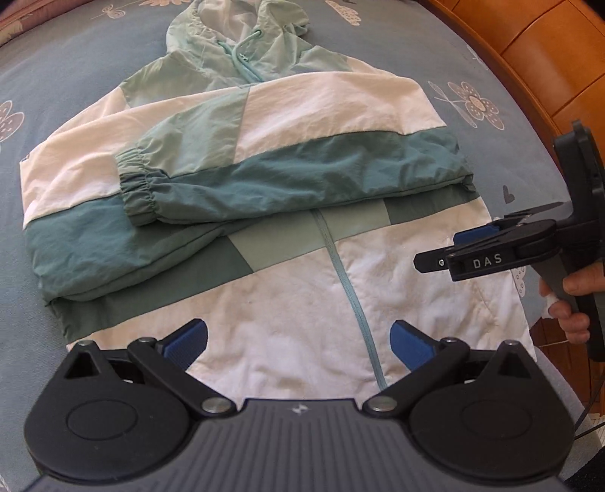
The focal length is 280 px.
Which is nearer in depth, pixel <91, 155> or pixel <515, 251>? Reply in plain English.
Depth-wise, of pixel <91, 155> and pixel <515, 251>, the nearer is pixel <515, 251>.

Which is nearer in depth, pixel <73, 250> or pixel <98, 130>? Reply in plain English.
Depth-wise, of pixel <73, 250> and pixel <98, 130>, the nearer is pixel <73, 250>.

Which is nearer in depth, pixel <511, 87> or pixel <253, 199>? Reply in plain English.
Depth-wise, of pixel <511, 87> and pixel <253, 199>, the nearer is pixel <253, 199>.

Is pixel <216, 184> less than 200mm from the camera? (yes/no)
no

